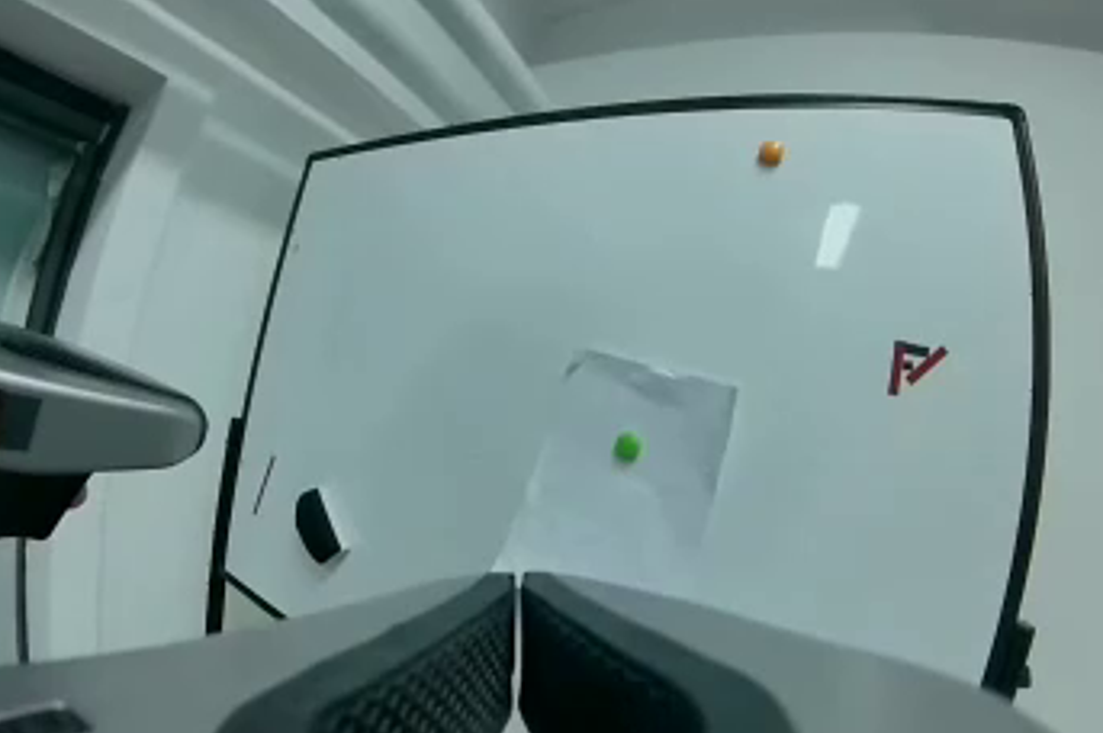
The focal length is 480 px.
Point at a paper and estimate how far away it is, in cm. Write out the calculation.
Position in the image: (596, 519)
Edges: (540, 458), (711, 502)
Apparent span = √((711 - 540)² + (502 - 458)²) = 177 px
True span ≈ 20.5 cm
Depth = focal length × true span / apparent span = 480 × 20.5 / 177 = 55.6 cm
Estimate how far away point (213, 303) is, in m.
0.99
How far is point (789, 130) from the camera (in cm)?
53.2
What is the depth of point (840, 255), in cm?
47.8
